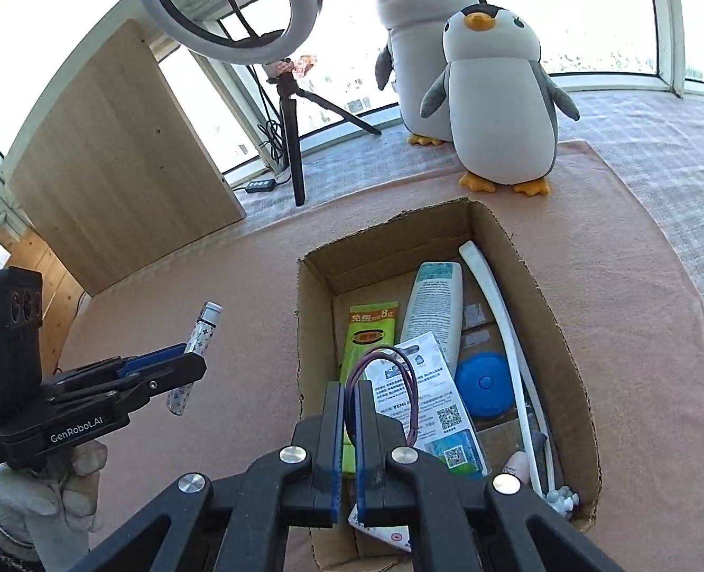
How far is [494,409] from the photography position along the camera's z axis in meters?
0.20

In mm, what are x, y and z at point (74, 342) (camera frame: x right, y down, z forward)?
(-683, 125, 576)

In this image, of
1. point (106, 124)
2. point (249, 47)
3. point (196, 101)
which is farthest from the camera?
point (196, 101)

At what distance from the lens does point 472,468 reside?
162 millimetres

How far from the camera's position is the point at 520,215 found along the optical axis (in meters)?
0.31

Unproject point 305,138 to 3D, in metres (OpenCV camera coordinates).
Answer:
(-0.087, -0.283, 0.575)

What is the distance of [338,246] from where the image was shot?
0.29 m

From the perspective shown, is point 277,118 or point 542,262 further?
point 277,118

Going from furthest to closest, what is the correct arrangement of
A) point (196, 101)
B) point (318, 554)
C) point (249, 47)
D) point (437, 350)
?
1. point (196, 101)
2. point (249, 47)
3. point (437, 350)
4. point (318, 554)

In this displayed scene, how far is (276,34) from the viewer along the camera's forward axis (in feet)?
0.99

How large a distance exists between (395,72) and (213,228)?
393 millimetres

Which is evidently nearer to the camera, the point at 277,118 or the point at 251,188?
the point at 277,118

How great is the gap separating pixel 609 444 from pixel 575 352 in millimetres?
81

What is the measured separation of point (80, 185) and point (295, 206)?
0.46 metres

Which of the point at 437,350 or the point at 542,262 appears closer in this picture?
the point at 437,350

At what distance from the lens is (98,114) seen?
369 millimetres

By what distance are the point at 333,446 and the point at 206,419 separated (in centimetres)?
28.9

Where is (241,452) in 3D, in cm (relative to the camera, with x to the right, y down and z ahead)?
(-10.5, 15.7, 26.8)

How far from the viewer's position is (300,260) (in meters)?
0.29

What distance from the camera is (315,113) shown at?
1.757 ft

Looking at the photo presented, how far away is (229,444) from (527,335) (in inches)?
11.24

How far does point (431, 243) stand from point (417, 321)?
86 mm

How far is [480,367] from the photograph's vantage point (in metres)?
0.22
